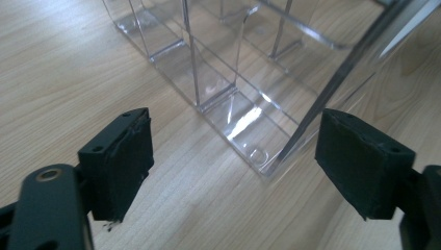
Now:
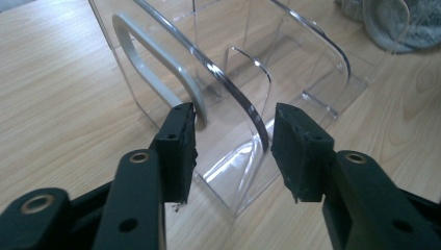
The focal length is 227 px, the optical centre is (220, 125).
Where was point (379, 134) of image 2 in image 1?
[374, 90]
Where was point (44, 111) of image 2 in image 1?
[2, 72]
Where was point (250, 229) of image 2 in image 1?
[228, 189]
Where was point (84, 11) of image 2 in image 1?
out of view
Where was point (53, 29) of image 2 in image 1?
out of view
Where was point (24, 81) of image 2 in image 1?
out of view
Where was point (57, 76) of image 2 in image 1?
[19, 35]
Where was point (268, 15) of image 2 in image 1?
out of view
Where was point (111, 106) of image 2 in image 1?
[79, 66]
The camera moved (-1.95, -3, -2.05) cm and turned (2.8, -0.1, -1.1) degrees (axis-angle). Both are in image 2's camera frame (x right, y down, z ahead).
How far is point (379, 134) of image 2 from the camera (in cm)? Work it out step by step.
Same point in image 1: (374, 90)
Lens distortion: small
Without the rotation = (374, 90) rotated by (-2.8, 0.1, 1.1) degrees = (374, 104)
Shift in y = 104 - 134 = -30 px
Pixels from centre = 104 - 125 = -21 px
Depth = (focal length * move down - pixels from centre * move ahead) / shift = (227 * (-3) - (-21) * (-2.05)) / (-30) = (-681 - 43.05) / (-30) = -724.05 / (-30) = 24.1 cm
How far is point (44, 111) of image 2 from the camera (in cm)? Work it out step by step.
Same point in image 1: (2, 72)
Lens distortion: small
Without the rotation = (2, 72) rotated by (-2.8, 0.1, 1.1) degrees = (6, 80)
Shift in x = 6 - 44 = -38 px
Pixels from centre = 6 - 220 = -214 px
Depth = (focal length * move right - pixels from centre * move ahead) / shift = (227 * (-1.95) - (-214) * (-2.05)) / (-38) = (-442.65 - 438.7) / (-38) = -881.35 / (-38) = 23.2 cm
